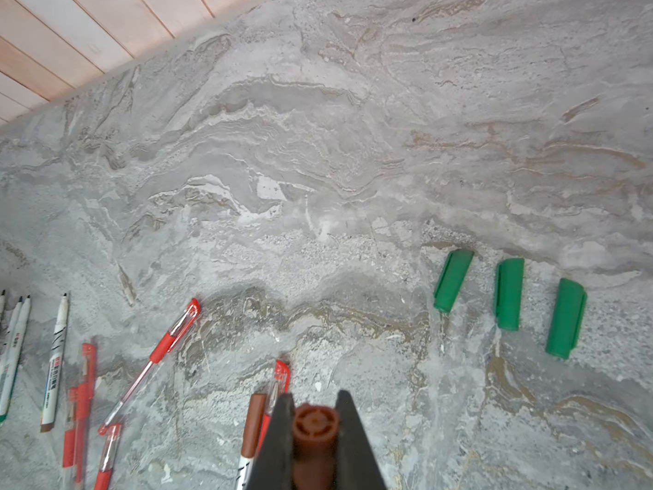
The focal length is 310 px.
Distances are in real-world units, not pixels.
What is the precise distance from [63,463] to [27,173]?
40.4 centimetres

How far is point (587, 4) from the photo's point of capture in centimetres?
22.6

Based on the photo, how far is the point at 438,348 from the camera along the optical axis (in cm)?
21.5

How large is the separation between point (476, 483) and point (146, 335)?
0.298 meters

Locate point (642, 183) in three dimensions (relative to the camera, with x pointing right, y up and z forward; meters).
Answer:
(0.192, 0.035, 0.195)

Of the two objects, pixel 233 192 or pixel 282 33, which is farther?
pixel 282 33

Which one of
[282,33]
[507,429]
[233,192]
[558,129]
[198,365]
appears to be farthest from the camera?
[282,33]

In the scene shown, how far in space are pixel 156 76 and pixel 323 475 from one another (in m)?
0.469

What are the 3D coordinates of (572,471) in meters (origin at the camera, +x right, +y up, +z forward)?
(0.136, -0.116, 0.181)

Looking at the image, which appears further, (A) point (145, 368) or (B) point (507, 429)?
(A) point (145, 368)

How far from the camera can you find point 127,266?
0.336 m

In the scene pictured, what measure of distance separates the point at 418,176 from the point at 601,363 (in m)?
0.153

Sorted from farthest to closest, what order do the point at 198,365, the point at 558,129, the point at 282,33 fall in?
1. the point at 282,33
2. the point at 198,365
3. the point at 558,129

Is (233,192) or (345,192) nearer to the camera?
(345,192)

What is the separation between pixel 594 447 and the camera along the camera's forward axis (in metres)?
0.179

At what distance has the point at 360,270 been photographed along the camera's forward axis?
0.245 metres

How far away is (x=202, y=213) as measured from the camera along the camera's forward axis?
12.39 inches

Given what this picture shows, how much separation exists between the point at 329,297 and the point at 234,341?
0.094 meters

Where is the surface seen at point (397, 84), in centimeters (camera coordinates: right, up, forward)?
(6.1, 13.0, 26.7)

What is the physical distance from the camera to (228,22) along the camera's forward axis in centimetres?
36.3

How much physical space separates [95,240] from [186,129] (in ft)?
0.553

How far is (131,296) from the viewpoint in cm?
32.5

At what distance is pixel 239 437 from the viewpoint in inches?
9.88
